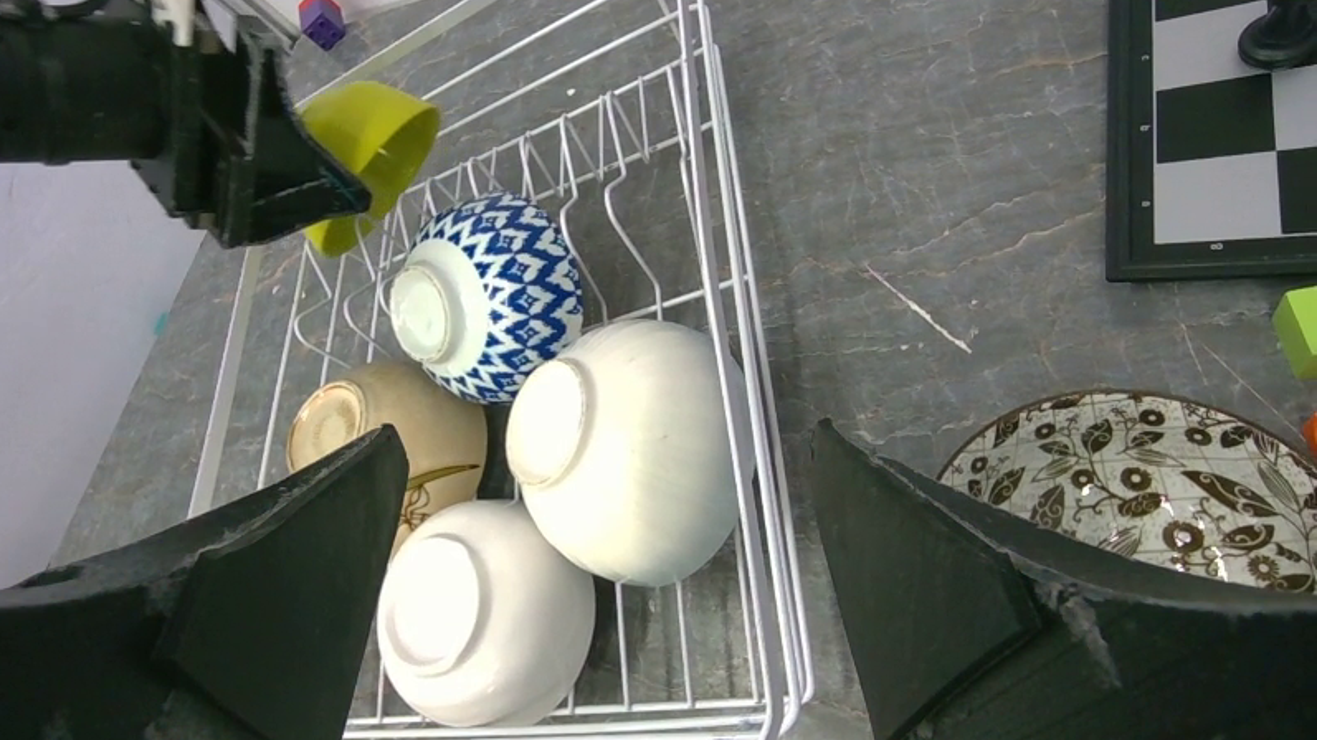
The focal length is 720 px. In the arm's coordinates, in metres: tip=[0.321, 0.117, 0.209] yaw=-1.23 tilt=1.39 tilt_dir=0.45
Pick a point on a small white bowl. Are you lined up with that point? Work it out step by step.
Small white bowl: pixel (618, 450)
Going straight down, the gripper lands at: (785, 549)
Offset right in the image ~ -0.054 m
Offset up in the image ~ 0.039 m
Image right, in the arm's axes = (cos(yaw), sin(yaw)) = (cos(-1.23), sin(-1.23)) = (0.334, -0.942)
Image up, in the arm's axes = (-sin(yaw), cos(yaw)) = (0.942, 0.334)
Move = offset right * image right + offset up * image up = -0.054 * (0.334, -0.942) + 0.039 * (0.942, 0.334) = (0.019, 0.064) m
New position = tip + move = (0.321, 0.117) + (0.019, 0.064) = (0.340, 0.181) m
Length of the move = sqrt(0.019**2 + 0.064**2) = 0.067 m
Lined up (within 0.02 m)? 0.067 >= 0.02, so no
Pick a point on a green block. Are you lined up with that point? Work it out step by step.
Green block: pixel (1294, 317)
Going straight down, the gripper lands at: (785, 549)
Offset right in the image ~ 0.167 m
Offset up in the image ~ 0.069 m
Image right, in the arm's axes = (cos(yaw), sin(yaw)) = (cos(-1.23), sin(-1.23)) = (0.334, -0.942)
Image up, in the arm's axes = (-sin(yaw), cos(yaw)) = (0.942, 0.334)
Move = offset right * image right + offset up * image up = 0.167 * (0.334, -0.942) + 0.069 * (0.942, 0.334) = (0.121, -0.134) m
New position = tip + move = (0.321, 0.117) + (0.121, -0.134) = (0.442, -0.017) m
Length of the move = sqrt(0.121**2 + (-0.134)**2) = 0.181 m
Lined up (within 0.02 m)? 0.181 >= 0.02, so no
